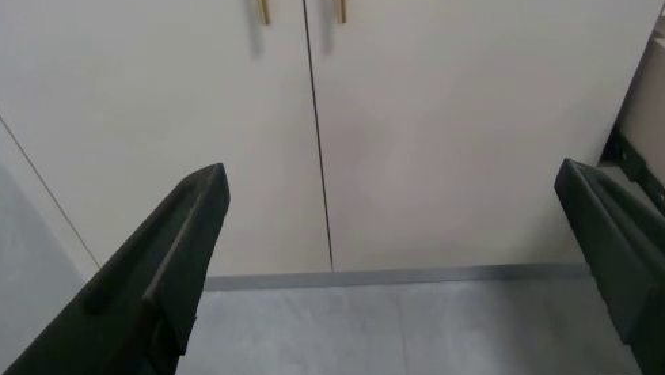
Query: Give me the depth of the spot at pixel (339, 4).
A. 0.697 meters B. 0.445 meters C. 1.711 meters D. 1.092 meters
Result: B
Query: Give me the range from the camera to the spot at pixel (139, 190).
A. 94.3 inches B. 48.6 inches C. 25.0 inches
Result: C
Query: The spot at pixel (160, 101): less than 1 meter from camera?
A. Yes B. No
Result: A
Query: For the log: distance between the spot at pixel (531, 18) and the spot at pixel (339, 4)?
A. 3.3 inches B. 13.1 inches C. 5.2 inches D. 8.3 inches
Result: D
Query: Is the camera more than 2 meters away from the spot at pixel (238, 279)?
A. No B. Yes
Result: A
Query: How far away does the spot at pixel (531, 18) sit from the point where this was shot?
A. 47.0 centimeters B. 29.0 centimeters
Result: A
